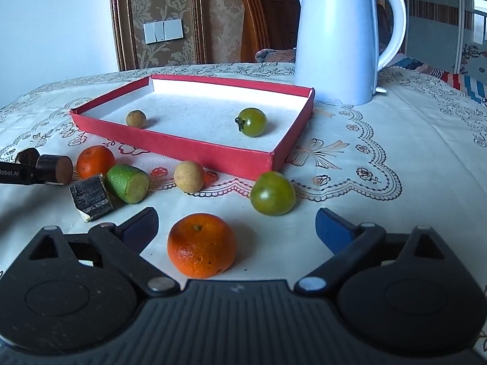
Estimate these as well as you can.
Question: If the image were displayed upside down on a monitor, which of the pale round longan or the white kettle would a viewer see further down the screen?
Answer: The white kettle

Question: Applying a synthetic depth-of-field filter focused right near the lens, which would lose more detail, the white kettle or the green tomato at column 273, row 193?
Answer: The white kettle

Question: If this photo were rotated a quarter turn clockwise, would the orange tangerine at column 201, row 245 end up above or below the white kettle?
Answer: Above

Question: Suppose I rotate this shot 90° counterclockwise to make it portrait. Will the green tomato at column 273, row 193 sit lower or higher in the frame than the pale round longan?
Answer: Higher

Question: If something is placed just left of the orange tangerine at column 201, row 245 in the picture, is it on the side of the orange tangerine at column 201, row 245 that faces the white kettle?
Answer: No

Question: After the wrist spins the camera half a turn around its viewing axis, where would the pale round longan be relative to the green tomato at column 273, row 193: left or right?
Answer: Right

